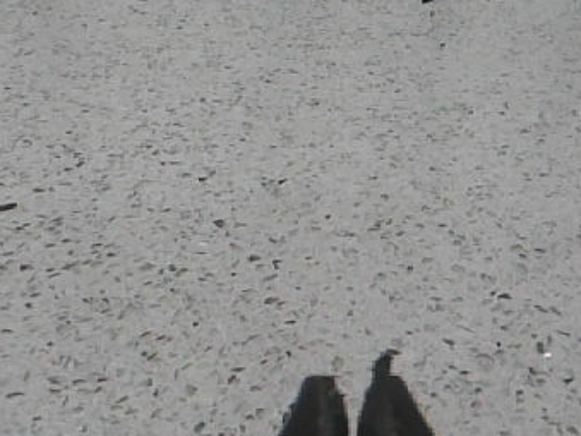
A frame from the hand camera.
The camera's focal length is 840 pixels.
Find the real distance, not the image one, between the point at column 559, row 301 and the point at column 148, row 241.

10.3 cm

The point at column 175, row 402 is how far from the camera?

17.3 cm

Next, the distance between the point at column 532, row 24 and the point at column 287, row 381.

21.0 cm

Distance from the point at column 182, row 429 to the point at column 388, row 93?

15.0 cm

